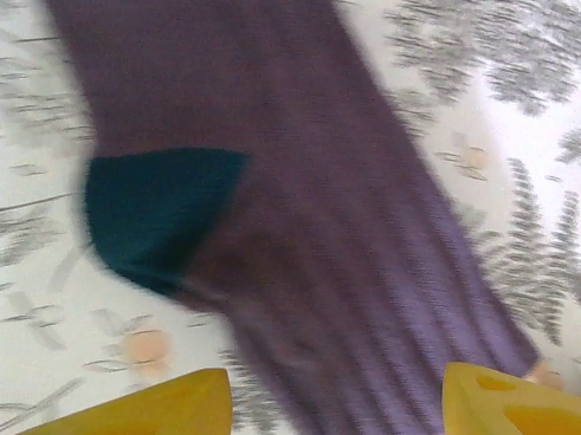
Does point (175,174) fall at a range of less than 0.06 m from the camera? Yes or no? No
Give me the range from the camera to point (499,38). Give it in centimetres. Close to 14.8 cm.
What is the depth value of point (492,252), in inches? About 6.4 in.
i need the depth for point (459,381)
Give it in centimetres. It's roughly 7.8 cm from the lens.
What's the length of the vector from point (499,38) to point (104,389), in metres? It's about 0.173 m.
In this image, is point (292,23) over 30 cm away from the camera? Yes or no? No
